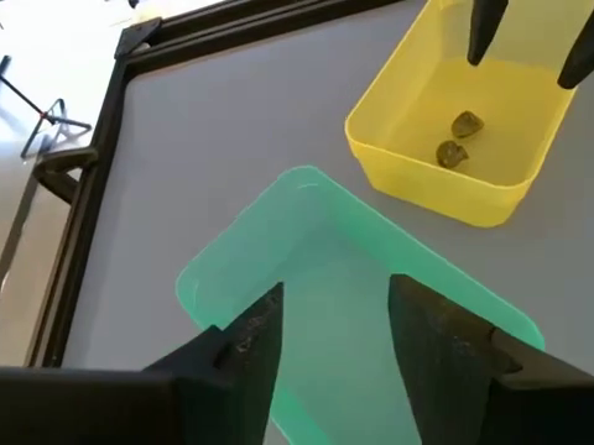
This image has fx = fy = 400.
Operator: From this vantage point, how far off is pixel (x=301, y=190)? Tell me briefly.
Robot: Pixel (x=301, y=190) is at a depth of 28.9 centimetres.
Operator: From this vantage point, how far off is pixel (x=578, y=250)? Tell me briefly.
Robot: Pixel (x=578, y=250) is at a depth of 26.4 centimetres.
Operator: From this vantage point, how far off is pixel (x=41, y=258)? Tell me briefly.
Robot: Pixel (x=41, y=258) is at a depth of 157.0 centimetres.
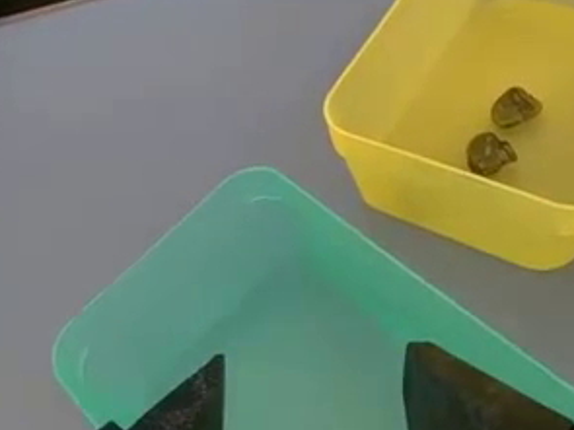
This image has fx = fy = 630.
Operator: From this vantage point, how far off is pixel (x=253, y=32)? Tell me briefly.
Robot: Pixel (x=253, y=32) is at a depth of 42.6 centimetres.
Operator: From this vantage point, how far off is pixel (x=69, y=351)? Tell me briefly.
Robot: Pixel (x=69, y=351) is at a depth of 25.6 centimetres.
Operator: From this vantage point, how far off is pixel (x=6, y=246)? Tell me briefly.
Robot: Pixel (x=6, y=246) is at a depth of 37.4 centimetres.
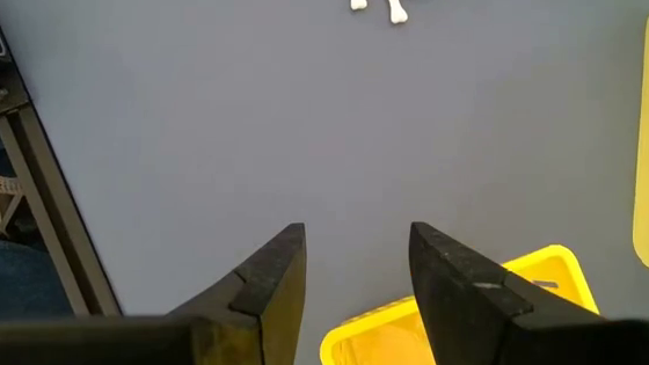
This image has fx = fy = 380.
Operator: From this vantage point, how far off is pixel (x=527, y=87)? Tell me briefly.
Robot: Pixel (x=527, y=87) is at a depth of 22.2 centimetres.
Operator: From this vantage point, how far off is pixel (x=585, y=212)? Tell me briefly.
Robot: Pixel (x=585, y=212) is at a depth of 21.7 centimetres.
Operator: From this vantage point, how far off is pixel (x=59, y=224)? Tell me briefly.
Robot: Pixel (x=59, y=224) is at a depth of 19.3 centimetres.
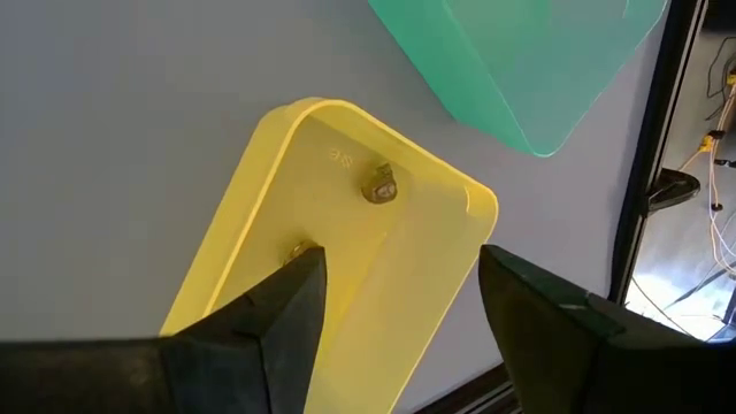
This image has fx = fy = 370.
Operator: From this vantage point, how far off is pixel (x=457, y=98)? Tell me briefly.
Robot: Pixel (x=457, y=98) is at a depth of 21.4 centimetres.
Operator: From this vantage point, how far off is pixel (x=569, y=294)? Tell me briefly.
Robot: Pixel (x=569, y=294) is at a depth of 7.8 centimetres.
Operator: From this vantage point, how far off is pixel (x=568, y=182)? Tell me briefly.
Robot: Pixel (x=568, y=182) is at a depth of 33.7 centimetres.
